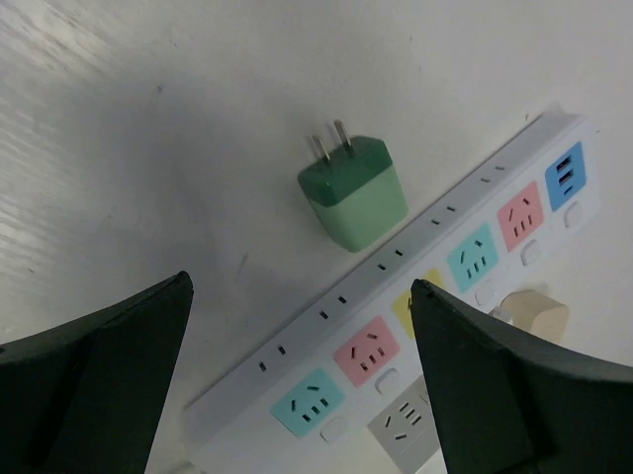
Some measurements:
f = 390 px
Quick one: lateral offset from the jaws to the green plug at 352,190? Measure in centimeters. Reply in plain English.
To line the gripper up with the green plug at 352,190, it needs to move 2 centimeters right.
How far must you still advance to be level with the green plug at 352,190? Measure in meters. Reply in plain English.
The forward offset of the green plug at 352,190 from the gripper's fingertips along the gripper's axis is 0.05 meters.
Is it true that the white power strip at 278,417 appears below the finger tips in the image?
Yes.
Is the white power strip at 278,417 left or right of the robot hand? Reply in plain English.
In the photo, the white power strip at 278,417 is found to the left of the gripper.
